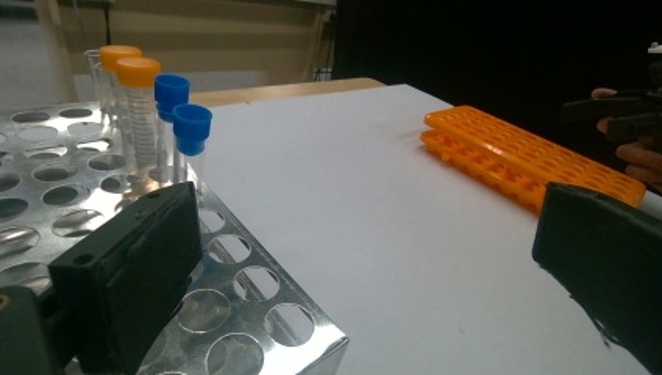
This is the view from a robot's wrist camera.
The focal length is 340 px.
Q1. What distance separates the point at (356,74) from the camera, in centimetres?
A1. 158.1

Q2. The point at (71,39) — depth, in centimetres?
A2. 123.6

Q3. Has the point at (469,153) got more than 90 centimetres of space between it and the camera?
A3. no

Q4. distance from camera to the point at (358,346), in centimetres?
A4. 21.0

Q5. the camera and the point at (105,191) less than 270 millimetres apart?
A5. yes

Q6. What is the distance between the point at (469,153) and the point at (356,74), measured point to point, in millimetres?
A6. 1246

